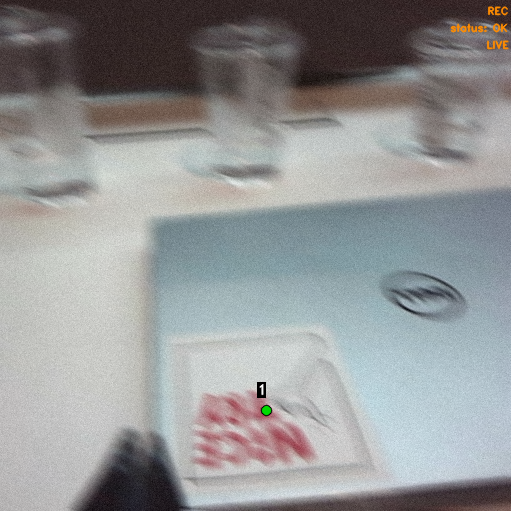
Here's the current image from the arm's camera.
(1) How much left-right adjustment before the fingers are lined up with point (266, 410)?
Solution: right: 4.4 cm
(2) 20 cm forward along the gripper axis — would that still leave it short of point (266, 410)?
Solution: no
